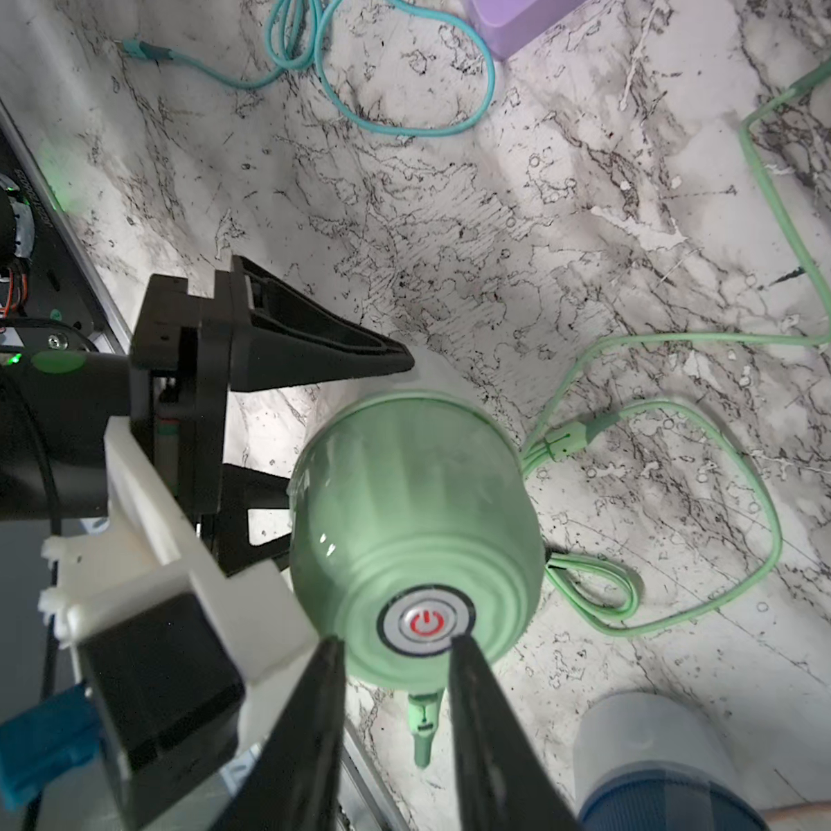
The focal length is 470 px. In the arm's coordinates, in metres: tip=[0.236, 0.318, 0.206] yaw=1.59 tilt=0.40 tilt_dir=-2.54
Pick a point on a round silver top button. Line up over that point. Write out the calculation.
Round silver top button: pixel (426, 622)
Spot straight below the gripper: (428, 585)
Offset right in the picture ≈ -0.001 m
Offset up in the picture ≈ -0.014 m
Picture right, in the arm's axes = (cos(yaw), sin(yaw)) = (cos(1.59), sin(1.59)) = (-0.019, 1.000)
Picture up, in the arm's axes = (-sin(yaw), cos(yaw)) = (-1.000, -0.019)
Move = offset right * picture right + offset up * picture up = -0.001 * (-0.019, 1.000) + (-0.014) * (-1.000, -0.019) = (0.014, -0.001) m
Goal = tip + move = (0.236, 0.318) + (0.014, -0.001) = (0.250, 0.317) m
Length of the move = sqrt(0.014^2 + (-0.001)^2) = 0.014 m
Lined up already (within 0.02 m)? 0.014 < 0.02, so yes
